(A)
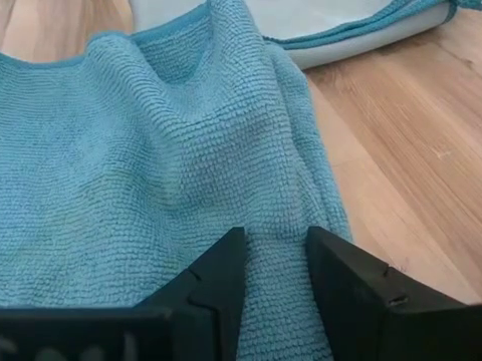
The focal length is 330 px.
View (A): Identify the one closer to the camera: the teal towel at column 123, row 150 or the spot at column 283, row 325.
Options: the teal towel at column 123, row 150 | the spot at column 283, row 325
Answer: the spot at column 283, row 325
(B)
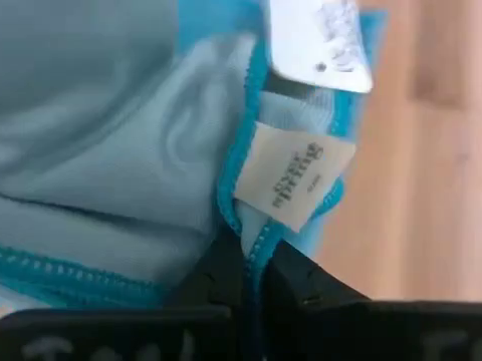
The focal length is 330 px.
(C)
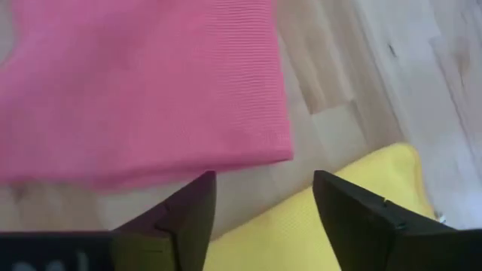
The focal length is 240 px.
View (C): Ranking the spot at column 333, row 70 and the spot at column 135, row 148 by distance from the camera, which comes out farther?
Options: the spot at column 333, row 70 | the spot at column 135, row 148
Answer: the spot at column 333, row 70
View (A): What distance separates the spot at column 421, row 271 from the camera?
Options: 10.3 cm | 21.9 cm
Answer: 10.3 cm
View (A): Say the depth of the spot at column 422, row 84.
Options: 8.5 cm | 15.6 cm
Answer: 15.6 cm
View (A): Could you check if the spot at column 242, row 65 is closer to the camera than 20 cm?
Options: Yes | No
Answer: Yes
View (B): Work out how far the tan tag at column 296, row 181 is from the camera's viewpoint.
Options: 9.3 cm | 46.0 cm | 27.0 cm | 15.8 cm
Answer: 9.3 cm
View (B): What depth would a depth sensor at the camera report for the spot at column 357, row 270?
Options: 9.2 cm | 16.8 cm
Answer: 16.8 cm
